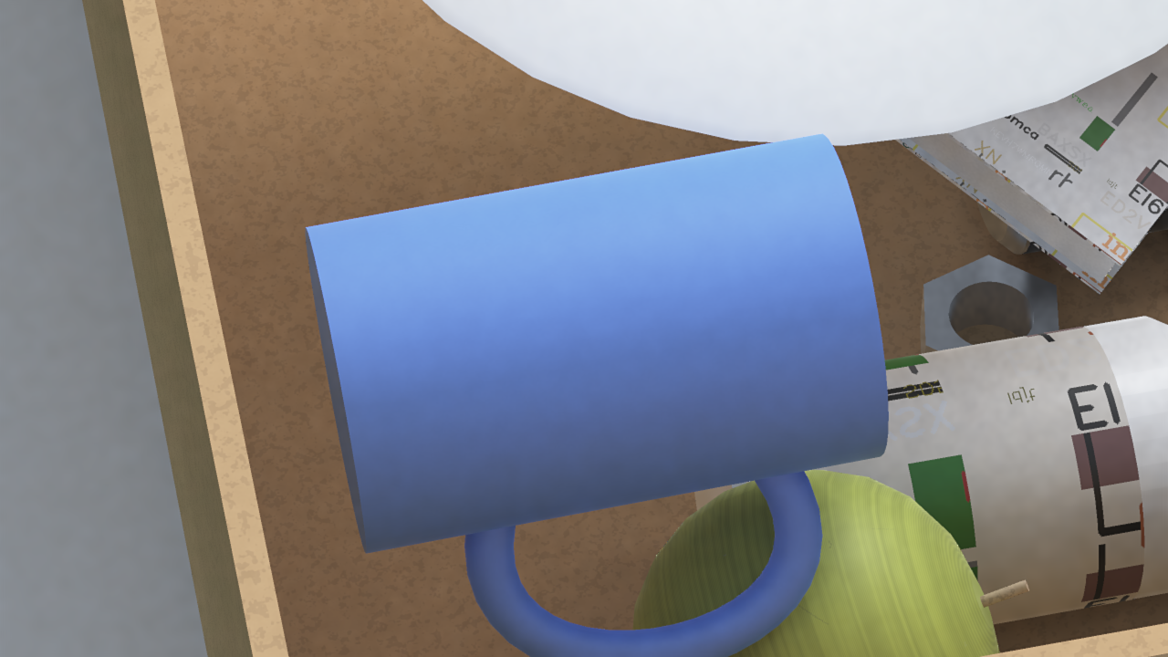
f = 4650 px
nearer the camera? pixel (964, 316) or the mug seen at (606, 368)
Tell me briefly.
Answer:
It looks like the mug seen at (606, 368) is nearer.
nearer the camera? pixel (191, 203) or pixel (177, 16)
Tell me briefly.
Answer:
It looks like pixel (191, 203) is nearer.
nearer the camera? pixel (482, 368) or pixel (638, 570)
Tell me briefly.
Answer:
It looks like pixel (482, 368) is nearer.
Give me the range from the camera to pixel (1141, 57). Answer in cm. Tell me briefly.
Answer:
About 97.8 centimeters.
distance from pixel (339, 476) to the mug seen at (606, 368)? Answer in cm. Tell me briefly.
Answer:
I get 21.1 centimeters.
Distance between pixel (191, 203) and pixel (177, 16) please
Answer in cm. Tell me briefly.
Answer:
32.4 centimeters
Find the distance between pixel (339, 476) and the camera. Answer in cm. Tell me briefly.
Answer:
Estimated at 111.1 centimeters.
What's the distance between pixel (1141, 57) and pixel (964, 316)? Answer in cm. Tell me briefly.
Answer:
About 16.5 centimeters apart.
